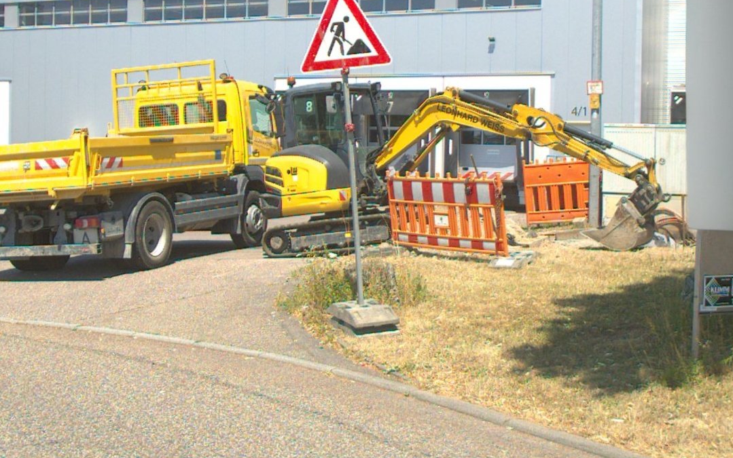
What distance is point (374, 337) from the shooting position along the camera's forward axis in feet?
30.0

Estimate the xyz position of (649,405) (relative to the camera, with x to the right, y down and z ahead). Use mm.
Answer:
(1684, 1002, 6698)

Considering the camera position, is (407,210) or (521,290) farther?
(407,210)

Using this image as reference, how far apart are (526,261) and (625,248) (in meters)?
1.28

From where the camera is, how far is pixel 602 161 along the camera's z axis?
556 inches

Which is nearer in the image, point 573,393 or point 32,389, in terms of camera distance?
point 573,393

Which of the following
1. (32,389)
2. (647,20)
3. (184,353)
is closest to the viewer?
(32,389)

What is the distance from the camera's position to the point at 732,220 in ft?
23.6

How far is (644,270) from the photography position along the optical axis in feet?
40.4

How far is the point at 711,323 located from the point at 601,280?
400cm

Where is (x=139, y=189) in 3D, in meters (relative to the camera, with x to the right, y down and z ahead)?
(-3.46, -0.57, 16.59)

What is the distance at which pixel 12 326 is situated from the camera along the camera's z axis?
11.6 metres

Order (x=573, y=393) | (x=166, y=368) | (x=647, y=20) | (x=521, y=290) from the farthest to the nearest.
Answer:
(x=647, y=20) > (x=521, y=290) > (x=166, y=368) > (x=573, y=393)

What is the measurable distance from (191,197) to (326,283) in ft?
23.2

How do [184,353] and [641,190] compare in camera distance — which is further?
[641,190]

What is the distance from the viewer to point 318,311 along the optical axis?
10.4 metres

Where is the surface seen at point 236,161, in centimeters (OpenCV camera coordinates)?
(-217, -107, 1811)

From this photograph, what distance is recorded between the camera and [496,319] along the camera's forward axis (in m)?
9.62

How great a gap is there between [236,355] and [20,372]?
1.80 m

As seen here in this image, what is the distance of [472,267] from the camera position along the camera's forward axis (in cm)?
1341

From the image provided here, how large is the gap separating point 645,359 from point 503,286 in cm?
398

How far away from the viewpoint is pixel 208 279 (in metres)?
14.0

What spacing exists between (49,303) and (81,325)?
1.88 meters
